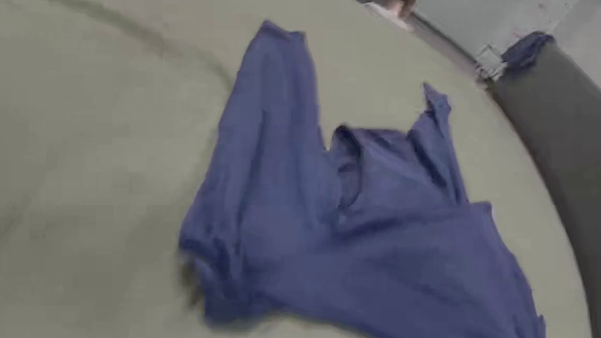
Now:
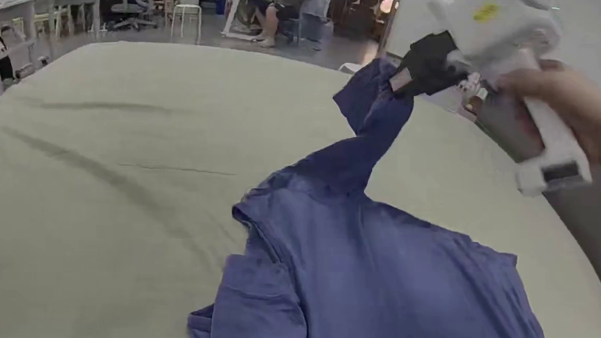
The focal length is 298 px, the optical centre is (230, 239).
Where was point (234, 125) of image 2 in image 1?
[252, 12]
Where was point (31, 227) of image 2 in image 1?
[32, 59]
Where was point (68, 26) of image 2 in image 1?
out of view
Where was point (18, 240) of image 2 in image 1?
[16, 69]
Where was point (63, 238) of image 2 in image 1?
[65, 67]
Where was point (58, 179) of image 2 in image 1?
[67, 25]
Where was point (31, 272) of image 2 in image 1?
[25, 93]
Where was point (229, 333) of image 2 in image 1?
[228, 163]
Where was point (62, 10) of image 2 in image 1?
out of view
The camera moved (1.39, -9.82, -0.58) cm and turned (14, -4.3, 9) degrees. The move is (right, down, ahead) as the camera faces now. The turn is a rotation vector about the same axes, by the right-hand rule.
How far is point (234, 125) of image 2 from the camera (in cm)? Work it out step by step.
In image 1: (252, 12)
Lens distortion: too large to triangulate
Depth by eye: about 60.0 cm
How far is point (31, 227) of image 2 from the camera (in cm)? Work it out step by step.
In image 1: (32, 59)
Lens distortion: too large to triangulate
Depth by eye: about 35.1 cm
